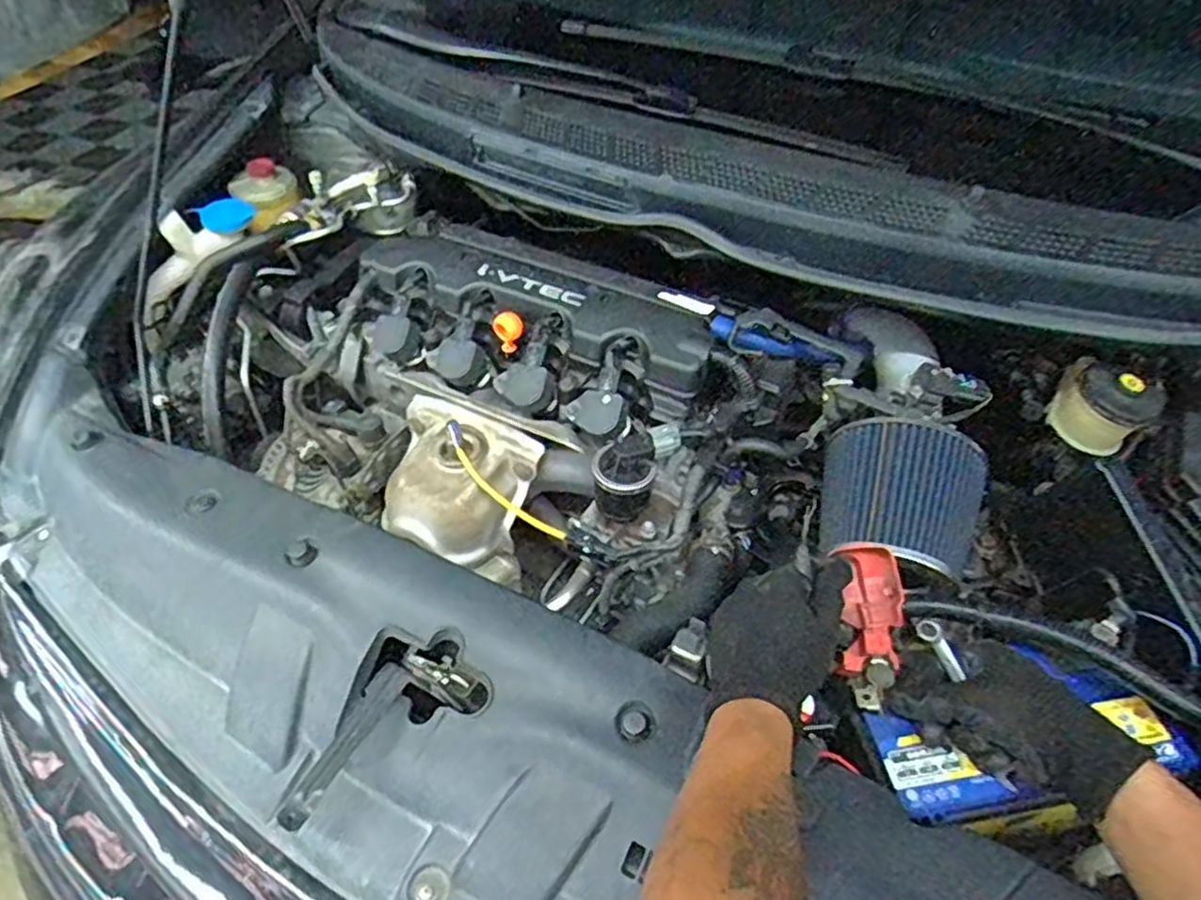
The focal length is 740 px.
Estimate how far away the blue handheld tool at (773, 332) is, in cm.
74.6
